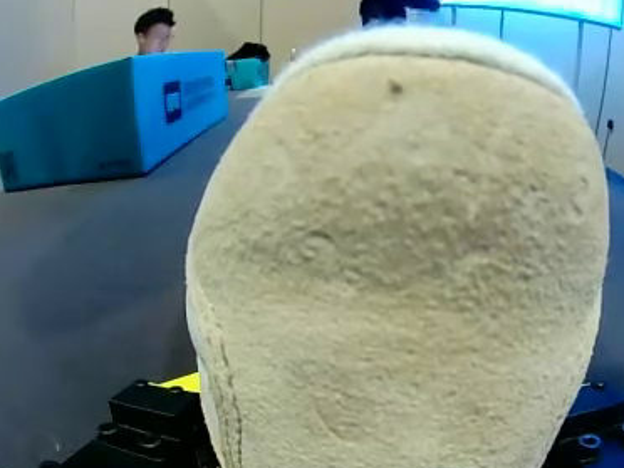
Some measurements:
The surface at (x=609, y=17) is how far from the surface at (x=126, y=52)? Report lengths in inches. 118.1 in
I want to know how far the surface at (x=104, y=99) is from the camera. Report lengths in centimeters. 34.0 cm
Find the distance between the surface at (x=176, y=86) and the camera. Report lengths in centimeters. 45.0 cm
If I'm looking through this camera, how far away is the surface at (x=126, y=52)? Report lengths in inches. 85.6 in
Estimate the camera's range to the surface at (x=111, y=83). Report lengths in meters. 0.330 m
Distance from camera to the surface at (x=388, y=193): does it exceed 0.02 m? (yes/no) yes
